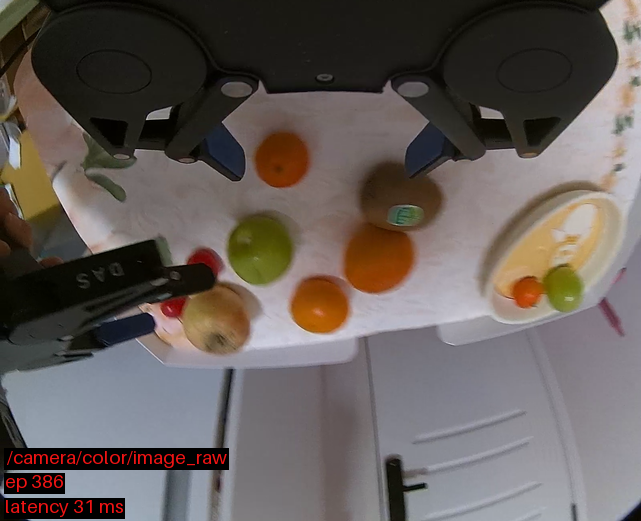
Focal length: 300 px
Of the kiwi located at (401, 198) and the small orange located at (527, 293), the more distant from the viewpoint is the small orange.
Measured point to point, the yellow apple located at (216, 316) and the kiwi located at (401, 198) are 194mm apart.
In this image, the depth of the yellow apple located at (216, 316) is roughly 262mm.
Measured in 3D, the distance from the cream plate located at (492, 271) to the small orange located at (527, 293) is 84mm.
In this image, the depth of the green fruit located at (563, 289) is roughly 265mm.
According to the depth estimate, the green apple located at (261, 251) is 215mm from the camera.
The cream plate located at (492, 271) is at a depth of 256mm.
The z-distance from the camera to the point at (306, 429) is 738mm.
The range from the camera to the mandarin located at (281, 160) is 180mm.
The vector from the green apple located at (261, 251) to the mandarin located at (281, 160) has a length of 69mm.
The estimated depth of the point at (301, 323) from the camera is 281mm.
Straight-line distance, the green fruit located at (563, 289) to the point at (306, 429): 752mm.
